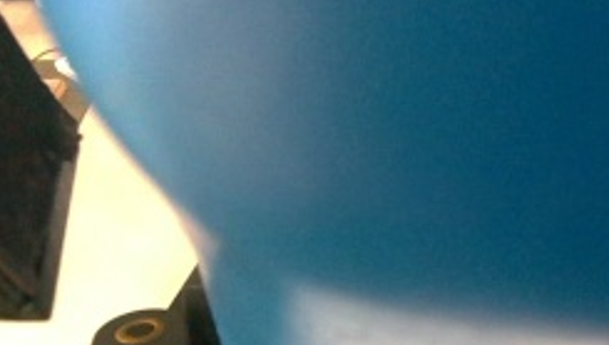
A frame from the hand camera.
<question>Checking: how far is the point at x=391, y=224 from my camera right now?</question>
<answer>Roughly 49 millimetres.</answer>
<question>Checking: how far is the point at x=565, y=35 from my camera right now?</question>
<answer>Roughly 38 millimetres.</answer>
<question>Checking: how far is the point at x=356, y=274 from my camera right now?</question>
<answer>Roughly 52 millimetres.</answer>
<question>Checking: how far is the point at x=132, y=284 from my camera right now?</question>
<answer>Roughly 1139 millimetres.</answer>
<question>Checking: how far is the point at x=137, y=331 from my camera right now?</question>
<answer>Roughly 78 millimetres.</answer>
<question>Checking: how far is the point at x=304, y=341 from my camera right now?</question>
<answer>Roughly 61 millimetres.</answer>
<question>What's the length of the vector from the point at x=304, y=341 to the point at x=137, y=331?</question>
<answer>It comes to 29 millimetres.</answer>
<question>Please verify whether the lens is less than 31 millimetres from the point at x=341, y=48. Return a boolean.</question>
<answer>False</answer>
